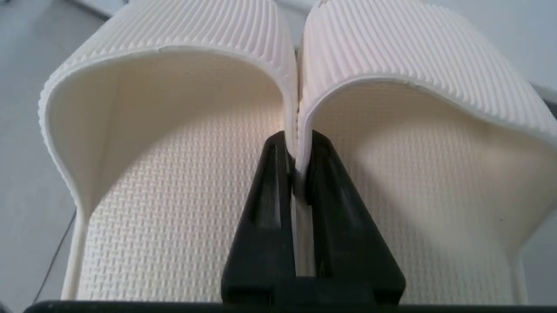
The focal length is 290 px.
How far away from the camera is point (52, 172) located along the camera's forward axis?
48.09 inches

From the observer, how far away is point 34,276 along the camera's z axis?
3.562 feet

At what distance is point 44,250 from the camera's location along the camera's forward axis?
1.11 metres

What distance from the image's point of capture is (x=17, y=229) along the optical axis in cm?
113.8

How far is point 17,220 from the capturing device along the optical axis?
3.781 ft

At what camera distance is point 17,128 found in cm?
132.3
